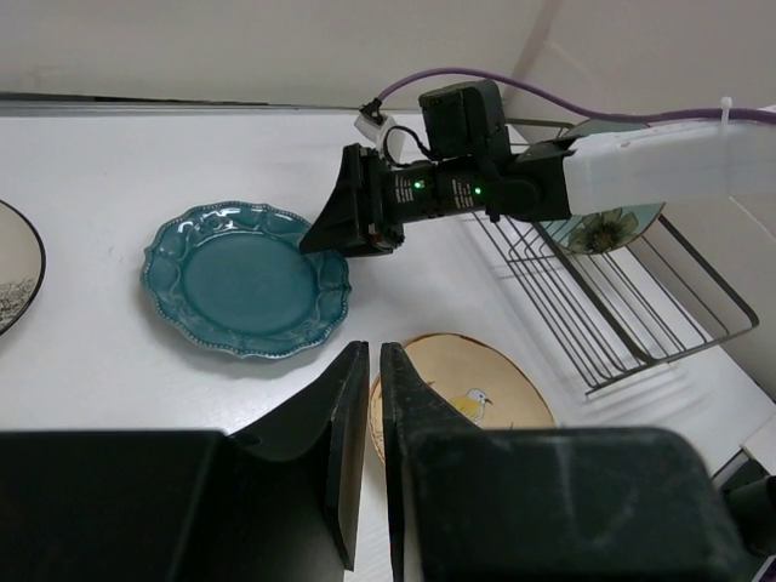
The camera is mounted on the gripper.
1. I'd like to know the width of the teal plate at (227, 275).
Close to 0.199 m.
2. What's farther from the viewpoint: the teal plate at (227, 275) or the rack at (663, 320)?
Farther: the rack
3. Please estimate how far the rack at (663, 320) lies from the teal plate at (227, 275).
They're about 0.625 m apart.
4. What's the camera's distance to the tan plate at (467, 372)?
Depth: 0.504 m.
